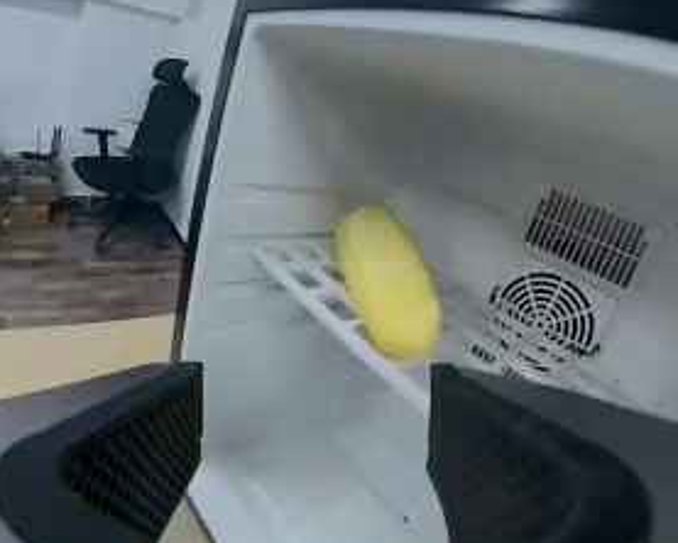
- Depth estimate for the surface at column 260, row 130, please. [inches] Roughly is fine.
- The surface at column 260, row 130 sits about 9 in away.
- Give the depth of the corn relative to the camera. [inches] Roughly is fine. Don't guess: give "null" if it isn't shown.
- Somewhere near 8 in.
